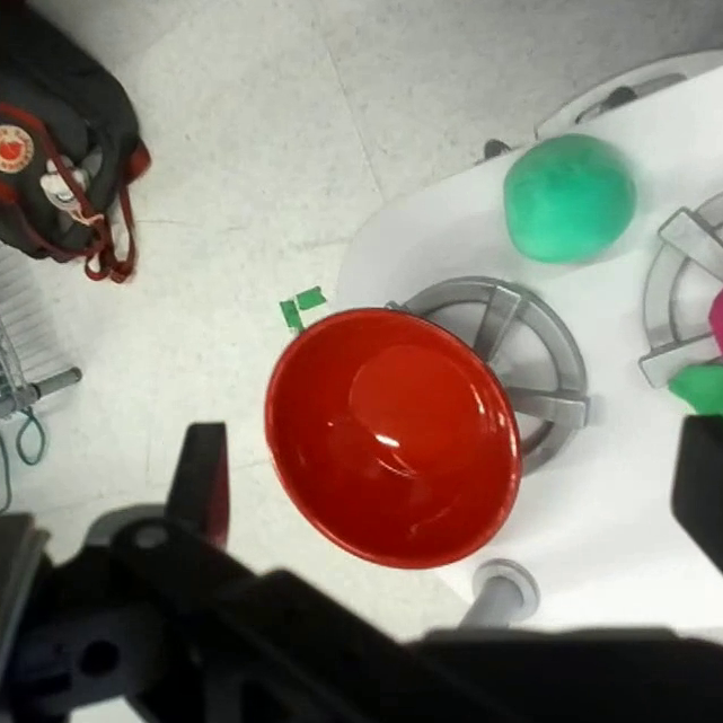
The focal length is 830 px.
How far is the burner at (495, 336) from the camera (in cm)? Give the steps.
True span ~ 12.5 cm
Edges: (449, 280), (574, 433)
Span in pixels = sqrt((574 - 449)**2 + (433 - 280)**2) = 198 px
Depth = focal length * true span / span in pixels = 830 * 12.5 / 198 = 52.4 cm
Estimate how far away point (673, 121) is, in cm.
45.6
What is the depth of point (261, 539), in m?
1.344
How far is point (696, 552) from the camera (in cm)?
48.8
